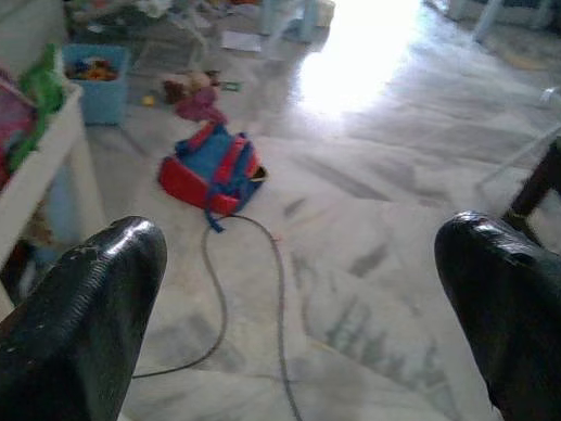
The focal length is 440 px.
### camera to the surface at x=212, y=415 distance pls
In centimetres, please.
Roughly 82.7 centimetres.

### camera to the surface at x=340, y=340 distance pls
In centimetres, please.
Roughly 97.6 centimetres.

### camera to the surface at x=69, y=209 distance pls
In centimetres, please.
Roughly 100.7 centimetres.

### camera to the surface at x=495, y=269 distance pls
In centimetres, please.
Roughly 7.8 centimetres.

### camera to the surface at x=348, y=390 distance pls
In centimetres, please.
Roughly 89.6 centimetres.

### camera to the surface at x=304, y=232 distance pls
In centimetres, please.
Roughly 120.4 centimetres.

